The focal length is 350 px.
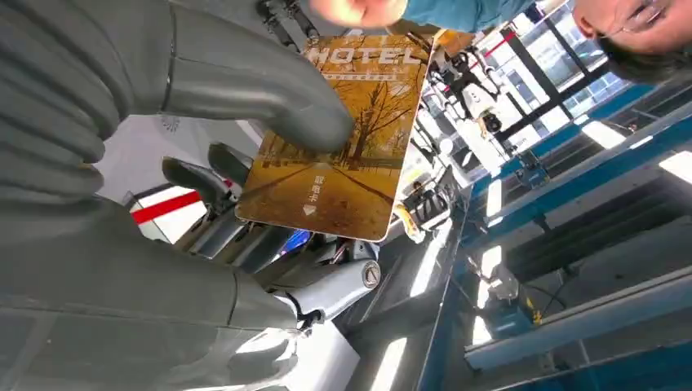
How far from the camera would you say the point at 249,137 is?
152.5 centimetres

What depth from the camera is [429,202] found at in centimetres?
212.6

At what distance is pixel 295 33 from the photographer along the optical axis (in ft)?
7.627

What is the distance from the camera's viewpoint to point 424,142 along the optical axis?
2.197 m

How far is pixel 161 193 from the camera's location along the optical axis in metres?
3.173

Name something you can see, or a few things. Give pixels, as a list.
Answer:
- card [351,155]

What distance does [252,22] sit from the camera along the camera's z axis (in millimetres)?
2121

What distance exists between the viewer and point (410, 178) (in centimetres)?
207.3

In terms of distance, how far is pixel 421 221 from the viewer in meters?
2.140
